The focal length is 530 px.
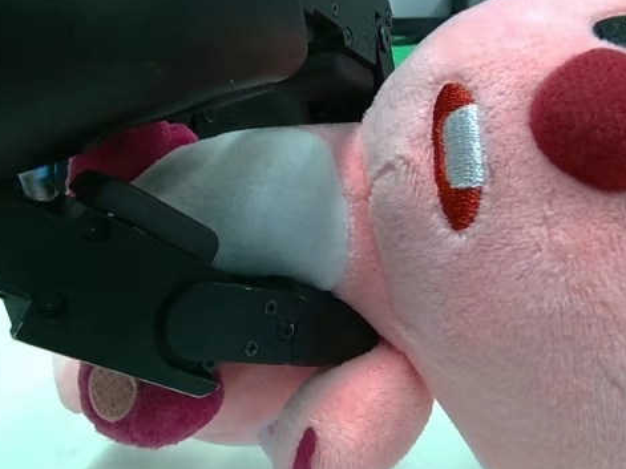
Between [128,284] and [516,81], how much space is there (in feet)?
0.225

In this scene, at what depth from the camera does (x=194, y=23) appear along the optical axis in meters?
0.068

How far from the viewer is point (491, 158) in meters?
0.082

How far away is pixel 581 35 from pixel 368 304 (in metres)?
0.059

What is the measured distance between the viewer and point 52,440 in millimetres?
239

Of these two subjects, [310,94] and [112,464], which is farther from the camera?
[112,464]

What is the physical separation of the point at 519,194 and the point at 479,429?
0.144ft

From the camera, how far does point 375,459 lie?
0.100m

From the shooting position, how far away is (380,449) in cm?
10.0

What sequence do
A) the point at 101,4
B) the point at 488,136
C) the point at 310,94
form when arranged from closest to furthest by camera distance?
the point at 101,4 → the point at 488,136 → the point at 310,94

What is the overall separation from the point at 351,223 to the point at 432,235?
0.053 feet

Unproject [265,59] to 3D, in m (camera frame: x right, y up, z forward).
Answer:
(-0.007, 0.027, 0.079)

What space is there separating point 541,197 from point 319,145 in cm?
4.2

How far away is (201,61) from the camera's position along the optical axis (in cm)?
7.1

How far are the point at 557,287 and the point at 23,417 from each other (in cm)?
25.8

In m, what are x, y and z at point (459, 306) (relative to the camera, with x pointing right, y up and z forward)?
(0.024, -0.012, 0.089)

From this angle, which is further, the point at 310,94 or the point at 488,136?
the point at 310,94

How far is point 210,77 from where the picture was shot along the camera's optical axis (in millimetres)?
73

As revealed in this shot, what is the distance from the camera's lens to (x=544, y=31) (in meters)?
0.083

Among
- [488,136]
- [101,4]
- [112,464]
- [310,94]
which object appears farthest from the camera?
[112,464]

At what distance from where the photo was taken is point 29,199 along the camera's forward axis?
0.244 feet

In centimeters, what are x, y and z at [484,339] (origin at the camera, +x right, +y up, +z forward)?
(2.8, -1.7, 8.8)

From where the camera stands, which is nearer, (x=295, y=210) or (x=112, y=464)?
(x=295, y=210)
